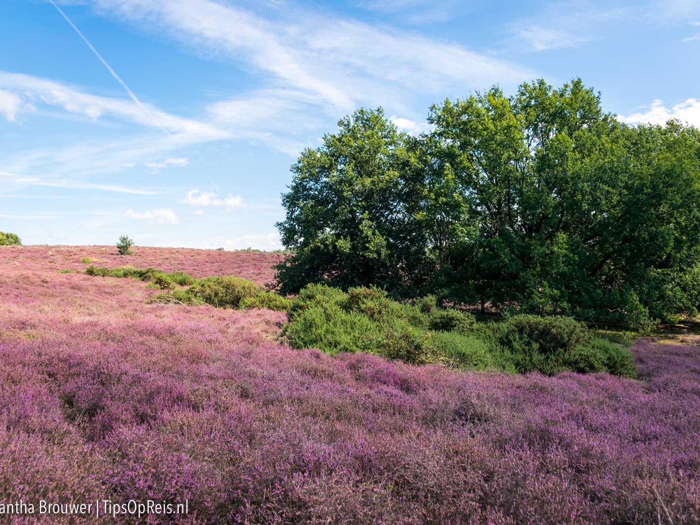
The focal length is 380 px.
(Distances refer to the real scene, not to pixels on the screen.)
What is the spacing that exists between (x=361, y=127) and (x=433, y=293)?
1057 cm

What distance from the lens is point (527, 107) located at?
1997 centimetres

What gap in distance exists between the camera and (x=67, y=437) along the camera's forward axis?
3168mm

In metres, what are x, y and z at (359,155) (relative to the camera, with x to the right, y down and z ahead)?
(0.51, -5.93, 20.80)

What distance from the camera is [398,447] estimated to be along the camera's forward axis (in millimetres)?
3278

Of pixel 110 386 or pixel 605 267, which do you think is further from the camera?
pixel 605 267

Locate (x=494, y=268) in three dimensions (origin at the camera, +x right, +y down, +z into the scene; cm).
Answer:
(669, 30, 1762)

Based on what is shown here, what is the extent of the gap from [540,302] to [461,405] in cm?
1185

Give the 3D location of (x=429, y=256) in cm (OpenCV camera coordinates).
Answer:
(439, -33, 2095)

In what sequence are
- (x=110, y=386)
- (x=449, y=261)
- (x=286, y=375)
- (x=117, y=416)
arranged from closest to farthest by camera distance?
1. (x=117, y=416)
2. (x=110, y=386)
3. (x=286, y=375)
4. (x=449, y=261)

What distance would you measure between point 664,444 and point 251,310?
44.0 ft

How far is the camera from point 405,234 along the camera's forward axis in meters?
20.9

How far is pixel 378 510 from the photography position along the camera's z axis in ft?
8.19

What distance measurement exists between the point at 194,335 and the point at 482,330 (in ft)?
24.6

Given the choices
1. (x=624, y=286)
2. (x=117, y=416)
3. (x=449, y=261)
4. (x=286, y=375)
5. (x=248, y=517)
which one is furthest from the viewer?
(x=449, y=261)

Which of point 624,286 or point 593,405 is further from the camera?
point 624,286

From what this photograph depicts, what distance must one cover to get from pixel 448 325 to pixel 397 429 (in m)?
7.42

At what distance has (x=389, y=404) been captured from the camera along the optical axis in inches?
188

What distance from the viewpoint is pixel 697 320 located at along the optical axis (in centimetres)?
2147

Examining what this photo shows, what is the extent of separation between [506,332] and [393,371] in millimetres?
4791

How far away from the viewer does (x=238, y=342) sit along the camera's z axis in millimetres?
8694

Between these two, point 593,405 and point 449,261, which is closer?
point 593,405

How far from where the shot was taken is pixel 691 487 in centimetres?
264
